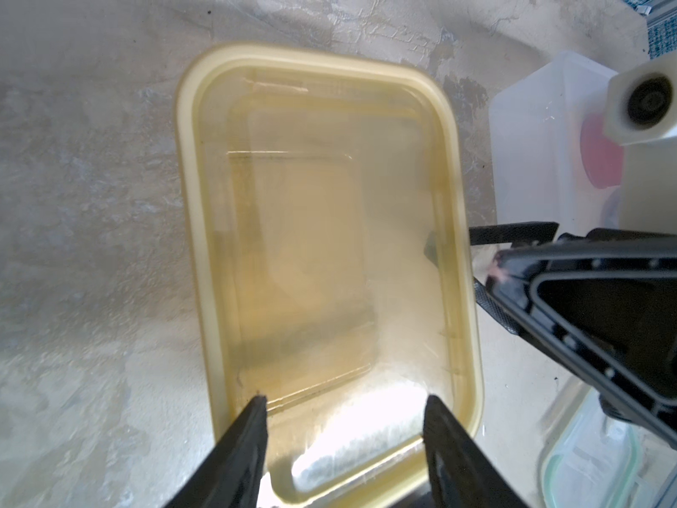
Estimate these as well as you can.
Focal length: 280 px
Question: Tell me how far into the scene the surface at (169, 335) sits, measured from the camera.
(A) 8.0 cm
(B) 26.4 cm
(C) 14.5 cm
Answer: C

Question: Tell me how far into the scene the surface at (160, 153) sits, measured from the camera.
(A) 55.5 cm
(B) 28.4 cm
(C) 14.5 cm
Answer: C

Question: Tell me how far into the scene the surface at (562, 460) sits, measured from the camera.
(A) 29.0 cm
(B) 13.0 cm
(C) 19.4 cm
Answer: A

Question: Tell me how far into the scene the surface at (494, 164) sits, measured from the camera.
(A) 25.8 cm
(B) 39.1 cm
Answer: A

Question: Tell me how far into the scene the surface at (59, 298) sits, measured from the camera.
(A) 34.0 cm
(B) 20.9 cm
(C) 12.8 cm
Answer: C

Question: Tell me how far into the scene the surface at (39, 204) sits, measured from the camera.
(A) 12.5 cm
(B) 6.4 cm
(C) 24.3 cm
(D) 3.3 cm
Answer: A

